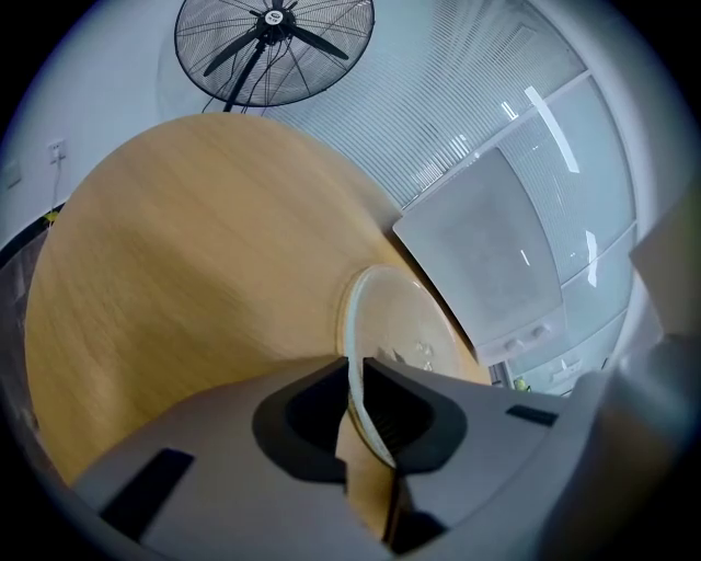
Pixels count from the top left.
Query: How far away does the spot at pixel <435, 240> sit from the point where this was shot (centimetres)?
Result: Approximately 28.5 centimetres.
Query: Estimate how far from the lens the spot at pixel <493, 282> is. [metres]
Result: 0.269 metres.
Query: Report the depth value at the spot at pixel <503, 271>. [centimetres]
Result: 25.2 centimetres, roughly.
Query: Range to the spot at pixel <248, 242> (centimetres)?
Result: 11.0 centimetres, roughly.
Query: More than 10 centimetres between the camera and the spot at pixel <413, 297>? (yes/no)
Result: Yes.
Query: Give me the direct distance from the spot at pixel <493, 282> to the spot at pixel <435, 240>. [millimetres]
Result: Straight line: 147 millimetres.
